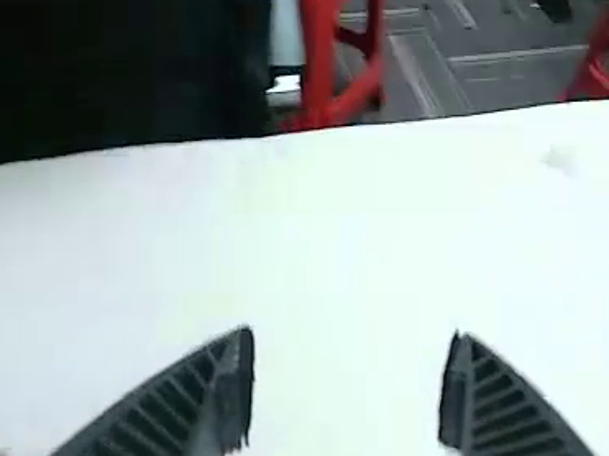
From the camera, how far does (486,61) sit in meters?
1.841

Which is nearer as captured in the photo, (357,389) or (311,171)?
(357,389)

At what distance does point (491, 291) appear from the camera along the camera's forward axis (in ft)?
1.453

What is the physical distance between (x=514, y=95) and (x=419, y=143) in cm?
128.1

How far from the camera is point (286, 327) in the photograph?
417mm

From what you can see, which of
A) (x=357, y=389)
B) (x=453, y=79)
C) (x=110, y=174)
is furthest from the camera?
(x=453, y=79)

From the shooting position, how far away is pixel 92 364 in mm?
393

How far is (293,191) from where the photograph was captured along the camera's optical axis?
1.650 feet

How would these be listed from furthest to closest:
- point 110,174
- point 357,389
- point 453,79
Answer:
point 453,79
point 110,174
point 357,389

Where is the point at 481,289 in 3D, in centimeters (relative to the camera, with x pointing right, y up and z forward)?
(10.6, -3.7, 44.4)

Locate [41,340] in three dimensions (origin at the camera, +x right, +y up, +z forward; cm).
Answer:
(-14.4, -6.2, 40.5)

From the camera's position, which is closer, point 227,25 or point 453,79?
point 227,25

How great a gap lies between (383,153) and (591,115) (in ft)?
0.574

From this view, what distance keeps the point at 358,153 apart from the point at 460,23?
61.39 inches

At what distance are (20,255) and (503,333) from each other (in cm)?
29.2

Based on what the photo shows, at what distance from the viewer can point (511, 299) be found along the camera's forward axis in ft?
1.441

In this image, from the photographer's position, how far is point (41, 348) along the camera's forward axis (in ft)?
1.314

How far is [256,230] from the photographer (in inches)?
18.71

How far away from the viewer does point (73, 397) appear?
1.235ft

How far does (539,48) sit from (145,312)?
5.566ft

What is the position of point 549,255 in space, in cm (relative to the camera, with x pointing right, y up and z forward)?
(15.4, -1.7, 46.8)

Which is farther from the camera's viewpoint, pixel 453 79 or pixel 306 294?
pixel 453 79

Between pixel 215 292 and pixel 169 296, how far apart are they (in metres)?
0.027
